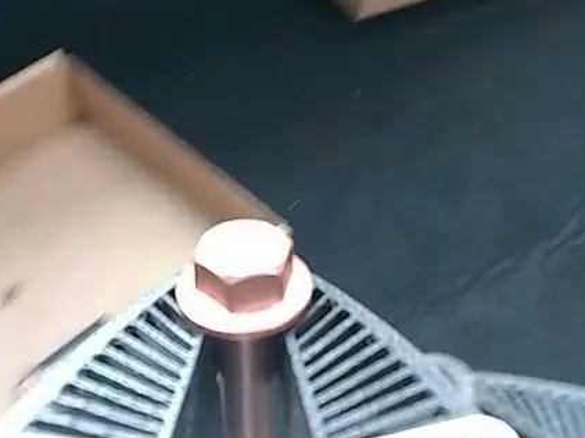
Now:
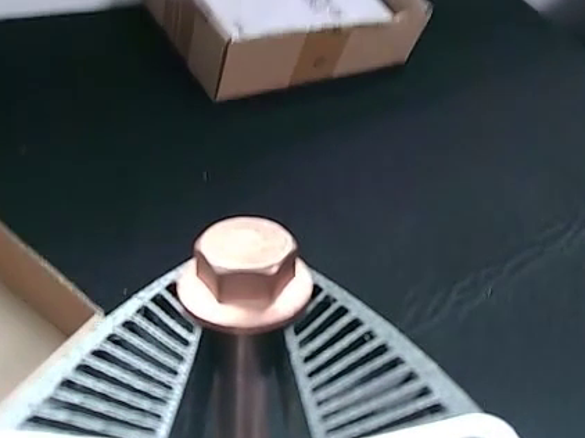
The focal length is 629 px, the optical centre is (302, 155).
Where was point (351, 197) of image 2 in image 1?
[502, 108]
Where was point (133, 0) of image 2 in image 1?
out of view
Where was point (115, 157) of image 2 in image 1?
[268, 84]
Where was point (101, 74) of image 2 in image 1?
[246, 4]
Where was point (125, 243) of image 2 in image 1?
[285, 164]
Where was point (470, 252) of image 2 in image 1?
out of view
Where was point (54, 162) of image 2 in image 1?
[214, 93]
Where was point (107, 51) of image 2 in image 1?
out of view
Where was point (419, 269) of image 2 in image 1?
[579, 178]
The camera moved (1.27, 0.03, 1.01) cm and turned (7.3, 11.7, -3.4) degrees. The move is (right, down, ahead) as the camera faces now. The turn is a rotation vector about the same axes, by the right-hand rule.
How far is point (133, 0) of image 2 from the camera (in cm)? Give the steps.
In image 1: out of view, so can't triangulate
Depth by eye ≈ 57.7 cm
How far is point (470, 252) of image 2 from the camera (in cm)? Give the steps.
In image 1: out of view, so can't triangulate
Depth by eye ≈ 47.4 cm
